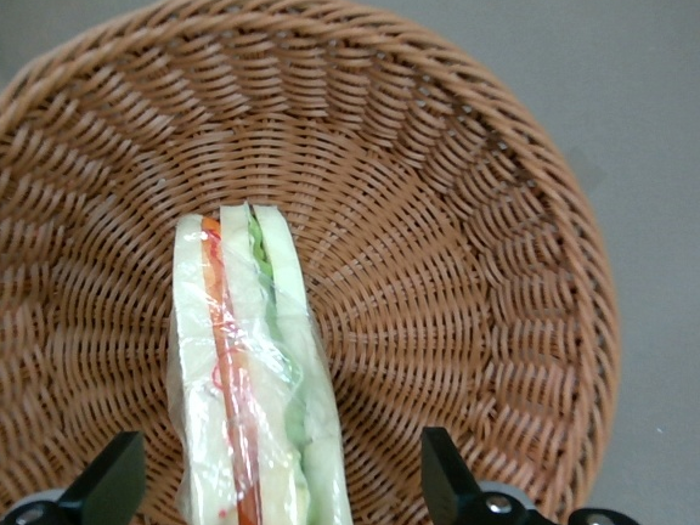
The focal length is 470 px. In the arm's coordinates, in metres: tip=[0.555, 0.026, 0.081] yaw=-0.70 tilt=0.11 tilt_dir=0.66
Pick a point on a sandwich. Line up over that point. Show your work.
Sandwich: at (257, 390)
Spot straight below the gripper: (279, 414)
Gap right in the picture ≈ -0.007 m
Gap up in the picture ≈ 0.011 m
Picture right, in the arm's axes = (cos(yaw), sin(yaw)) = (cos(-0.70), sin(-0.70)) = (0.765, -0.644)
Picture up, in the arm's axes = (-sin(yaw), cos(yaw)) = (0.644, 0.765)
Move = gap right · picture right + gap up · picture up = -0.007 · (0.765, -0.644) + 0.011 · (0.644, 0.765) = (0.002, 0.013) m
Goal = tip + move = (0.555, 0.026) + (0.002, 0.013) = (0.557, 0.039) m
Length of the move = √(0.002² + 0.013²) = 0.013 m
Lined up already (within 0.02 m)? 0.013 < 0.02, so yes
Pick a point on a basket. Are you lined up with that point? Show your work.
Basket: at (469, 207)
Spot straight below the gripper: (279, 414)
Gap right in the picture ≈ 0.089 m
Gap up in the picture ≈ 0.075 m
Picture right, in the arm's axes = (cos(yaw), sin(yaw)) = (cos(-0.70), sin(-0.70)) = (0.765, -0.644)
Picture up, in the arm's axes = (-sin(yaw), cos(yaw)) = (0.644, 0.765)
Move = gap right · picture right + gap up · picture up = 0.089 · (0.765, -0.644) + 0.075 · (0.644, 0.765) = (0.116, 0.000) m
Goal = tip + move = (0.555, 0.026) + (0.116, 0.000) = (0.671, 0.026) m
Length of the move = √(0.116² + 0.000²) = 0.116 m
Lined up (within 0.02 m)? 0.116 ≥ 0.02, so no
